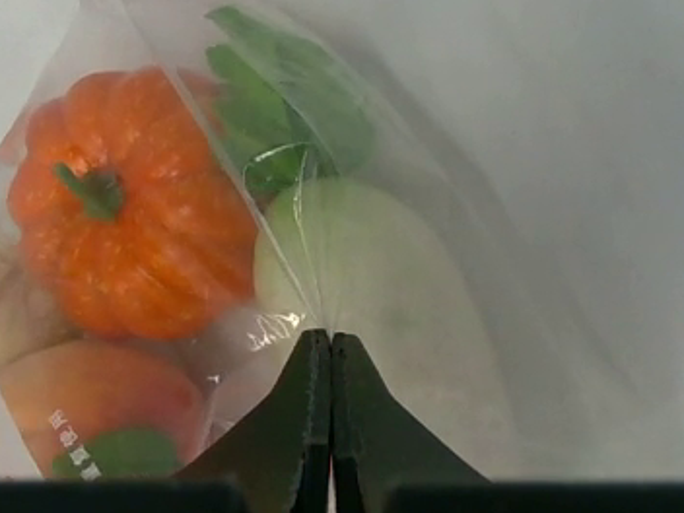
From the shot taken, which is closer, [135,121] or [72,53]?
[135,121]

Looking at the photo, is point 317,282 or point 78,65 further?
point 78,65

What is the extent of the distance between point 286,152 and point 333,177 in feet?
0.05

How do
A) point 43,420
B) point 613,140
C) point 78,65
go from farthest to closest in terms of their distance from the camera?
1. point 78,65
2. point 613,140
3. point 43,420

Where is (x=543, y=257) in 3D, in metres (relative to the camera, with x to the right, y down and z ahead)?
(0.055, 0.000, 0.208)

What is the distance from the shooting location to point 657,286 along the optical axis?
19.6 centimetres

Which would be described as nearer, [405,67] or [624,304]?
[624,304]

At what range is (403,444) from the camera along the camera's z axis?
91mm

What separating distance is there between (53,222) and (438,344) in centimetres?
11.1

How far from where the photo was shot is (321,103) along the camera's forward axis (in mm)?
220

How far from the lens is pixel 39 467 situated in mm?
177

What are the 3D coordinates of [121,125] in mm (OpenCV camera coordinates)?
(-60, -36, 206)

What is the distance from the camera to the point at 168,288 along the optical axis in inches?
7.60

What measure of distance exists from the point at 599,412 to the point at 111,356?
12.8cm

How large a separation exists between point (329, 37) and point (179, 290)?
9.4 centimetres

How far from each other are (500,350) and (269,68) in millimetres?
106

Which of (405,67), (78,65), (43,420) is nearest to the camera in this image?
(43,420)

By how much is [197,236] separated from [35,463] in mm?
66

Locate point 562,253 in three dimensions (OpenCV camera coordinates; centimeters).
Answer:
(6.0, -0.1, 20.6)

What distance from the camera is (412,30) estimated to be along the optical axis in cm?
22.2

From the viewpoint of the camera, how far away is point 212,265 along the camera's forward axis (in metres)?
0.19

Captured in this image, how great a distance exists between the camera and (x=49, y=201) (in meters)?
0.21

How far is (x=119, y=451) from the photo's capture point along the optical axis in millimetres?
179
